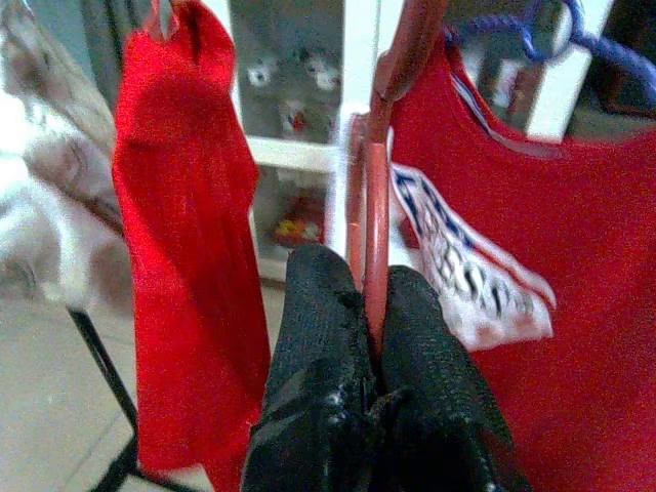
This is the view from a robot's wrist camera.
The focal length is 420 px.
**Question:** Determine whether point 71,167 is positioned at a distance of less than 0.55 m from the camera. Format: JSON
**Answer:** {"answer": true}

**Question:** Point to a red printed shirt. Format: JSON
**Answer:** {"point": [513, 308]}

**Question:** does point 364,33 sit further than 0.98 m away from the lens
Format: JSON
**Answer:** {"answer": false}

